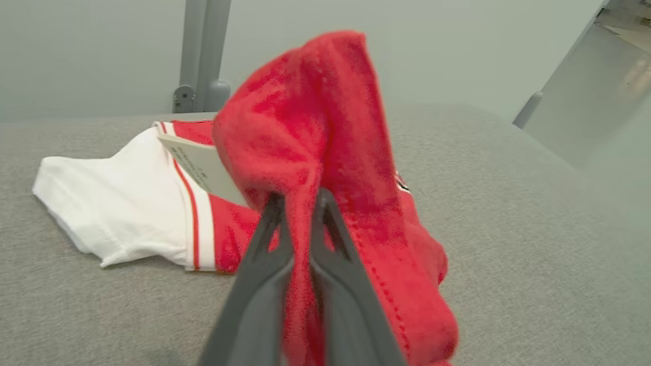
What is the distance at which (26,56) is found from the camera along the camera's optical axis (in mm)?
528

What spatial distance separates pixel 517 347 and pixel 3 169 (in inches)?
16.05

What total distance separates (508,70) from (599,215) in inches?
27.26

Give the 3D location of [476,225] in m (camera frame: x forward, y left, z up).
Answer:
(0.408, -0.145, -0.041)

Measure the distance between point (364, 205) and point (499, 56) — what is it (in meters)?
1.080

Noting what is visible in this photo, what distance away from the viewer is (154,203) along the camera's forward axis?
10.85 inches

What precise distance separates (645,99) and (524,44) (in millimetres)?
2085

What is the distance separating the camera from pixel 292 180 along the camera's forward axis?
0.093 metres

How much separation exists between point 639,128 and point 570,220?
217.9 cm

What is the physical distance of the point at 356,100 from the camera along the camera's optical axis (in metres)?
0.096

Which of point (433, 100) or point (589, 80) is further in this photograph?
point (589, 80)

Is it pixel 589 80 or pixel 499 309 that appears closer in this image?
pixel 499 309

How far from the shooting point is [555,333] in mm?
338

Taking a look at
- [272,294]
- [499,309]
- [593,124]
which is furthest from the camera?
[593,124]

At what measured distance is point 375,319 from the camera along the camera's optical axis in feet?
0.229

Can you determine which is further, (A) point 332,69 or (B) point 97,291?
(B) point 97,291

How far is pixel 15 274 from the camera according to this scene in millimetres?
223

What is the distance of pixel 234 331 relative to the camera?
0.064 meters

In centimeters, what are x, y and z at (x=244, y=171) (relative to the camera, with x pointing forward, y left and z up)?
(9.6, 1.9, 0.3)

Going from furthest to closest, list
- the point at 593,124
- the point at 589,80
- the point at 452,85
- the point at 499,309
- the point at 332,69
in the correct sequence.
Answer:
the point at 589,80 > the point at 593,124 > the point at 452,85 > the point at 499,309 > the point at 332,69

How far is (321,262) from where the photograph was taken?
0.080 metres

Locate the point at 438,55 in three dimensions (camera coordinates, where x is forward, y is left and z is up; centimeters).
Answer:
(94.5, -25.5, 29.1)

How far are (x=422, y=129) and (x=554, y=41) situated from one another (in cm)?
78.9
